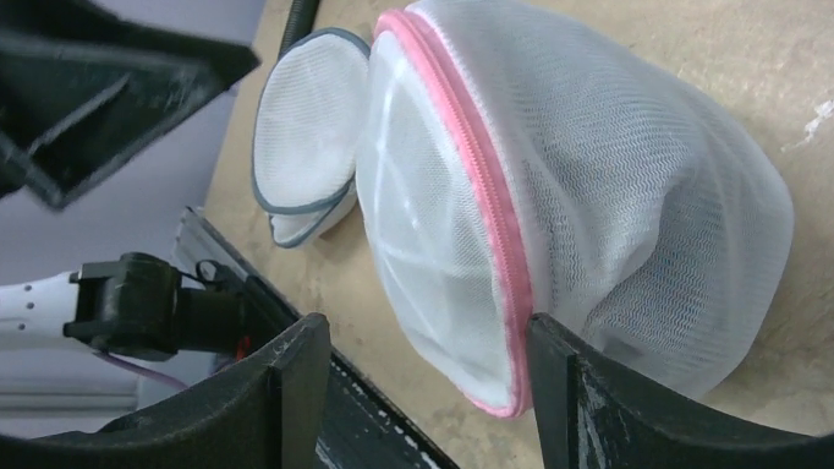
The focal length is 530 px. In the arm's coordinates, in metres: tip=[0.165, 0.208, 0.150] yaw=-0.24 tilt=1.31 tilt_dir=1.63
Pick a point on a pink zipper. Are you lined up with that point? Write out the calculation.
Pink zipper: pixel (421, 42)
Going straight down, the gripper lands at: (476, 330)
Error right in the picture: about 0.014 m (measured in the arm's xy plane; from this camera angle, the point appears left of the landing spot)
Error up in the picture: about 0.079 m
Picture right, in the arm's axes = (cos(yaw), sin(yaw)) = (cos(-0.24), sin(-0.24)) = (0.971, -0.238)
Picture up, in the arm's axes = (-sin(yaw), cos(yaw)) = (0.238, 0.971)
Move = error right * picture right + error up * picture up = 0.014 * (0.971, -0.238) + 0.079 * (0.238, 0.971) = (0.032, 0.073) m
New position = tip + move = (0.165, 0.208) + (0.032, 0.073) = (0.197, 0.281) m
Length of the move = sqrt(0.032^2 + 0.073^2) = 0.080 m
Lined up (within 0.02 m)? 0.080 >= 0.02, so no
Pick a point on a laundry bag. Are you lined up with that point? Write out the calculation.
Laundry bag: pixel (572, 195)
Going straight down, the gripper lands at: (476, 330)
Error right in the picture: about 0.037 m
Error up in the picture: about 0.033 m
Picture right, in the arm's axes = (cos(yaw), sin(yaw)) = (cos(-0.24), sin(-0.24)) = (0.971, -0.238)
Picture up, in the arm's axes = (-sin(yaw), cos(yaw)) = (0.238, 0.971)
Move = error right * picture right + error up * picture up = 0.037 * (0.971, -0.238) + 0.033 * (0.238, 0.971) = (0.044, 0.023) m
New position = tip + move = (0.165, 0.208) + (0.044, 0.023) = (0.209, 0.231) m
Length of the move = sqrt(0.044^2 + 0.023^2) = 0.050 m
Lined up (within 0.02 m)? 0.050 >= 0.02, so no
